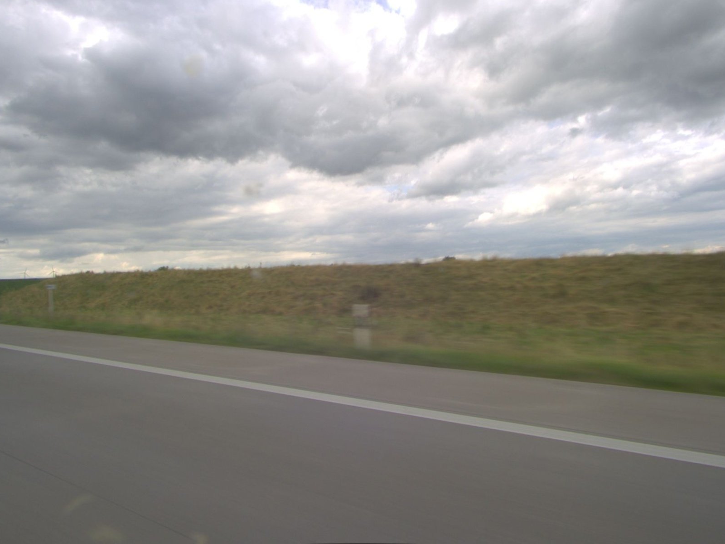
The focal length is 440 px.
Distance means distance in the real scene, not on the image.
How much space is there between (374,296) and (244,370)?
2412 centimetres

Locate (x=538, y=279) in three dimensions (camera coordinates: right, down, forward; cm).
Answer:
(1127, 46, 2860)

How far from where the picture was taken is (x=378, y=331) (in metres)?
21.4

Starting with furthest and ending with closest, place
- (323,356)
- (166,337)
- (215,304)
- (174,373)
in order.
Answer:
(215,304) > (166,337) > (323,356) > (174,373)

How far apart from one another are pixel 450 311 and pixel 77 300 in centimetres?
4158

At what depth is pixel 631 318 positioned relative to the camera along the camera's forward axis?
22.6m

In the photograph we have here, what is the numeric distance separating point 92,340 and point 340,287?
76.8 feet

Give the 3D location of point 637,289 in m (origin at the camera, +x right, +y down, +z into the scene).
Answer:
(15.34, 0.93, 24.84)

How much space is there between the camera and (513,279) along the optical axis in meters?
29.5

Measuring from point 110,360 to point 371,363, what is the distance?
205 inches

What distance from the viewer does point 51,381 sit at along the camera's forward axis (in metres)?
6.91

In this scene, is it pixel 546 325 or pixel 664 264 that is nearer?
pixel 546 325

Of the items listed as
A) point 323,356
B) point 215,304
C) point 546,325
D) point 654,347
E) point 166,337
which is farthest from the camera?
point 215,304

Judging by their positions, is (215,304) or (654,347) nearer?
(654,347)

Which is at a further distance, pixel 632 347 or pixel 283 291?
pixel 283 291

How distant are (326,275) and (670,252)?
80.4 ft

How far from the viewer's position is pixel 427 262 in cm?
3525

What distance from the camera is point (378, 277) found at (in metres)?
34.9

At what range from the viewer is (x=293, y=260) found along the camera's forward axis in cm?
4381

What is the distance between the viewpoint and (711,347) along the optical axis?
54.4 ft

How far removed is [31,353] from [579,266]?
28.8 m

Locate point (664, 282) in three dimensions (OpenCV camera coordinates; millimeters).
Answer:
(16714, 579, 24690)

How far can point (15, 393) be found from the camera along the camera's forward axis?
242 inches
